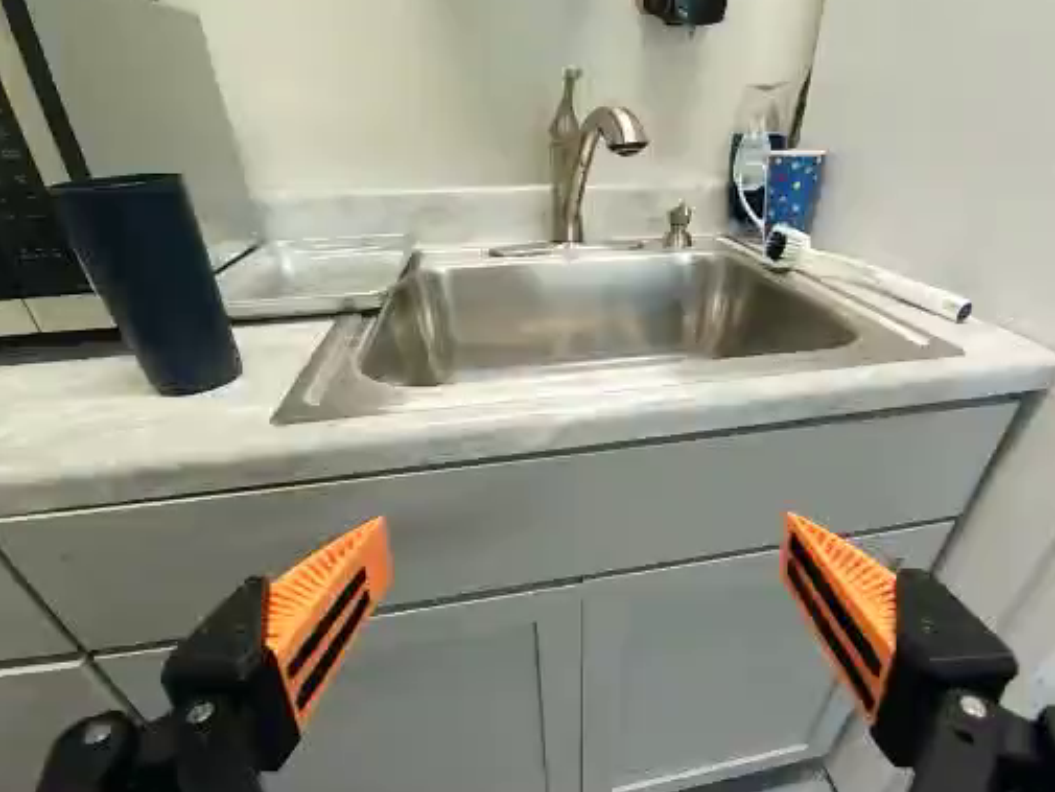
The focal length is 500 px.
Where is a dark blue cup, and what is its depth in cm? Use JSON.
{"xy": [132, 226], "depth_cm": 35.5}
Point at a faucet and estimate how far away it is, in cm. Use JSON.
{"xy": [615, 126], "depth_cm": 59.6}
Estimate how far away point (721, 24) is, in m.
0.80
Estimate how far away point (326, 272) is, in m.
0.72
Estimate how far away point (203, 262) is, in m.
0.41
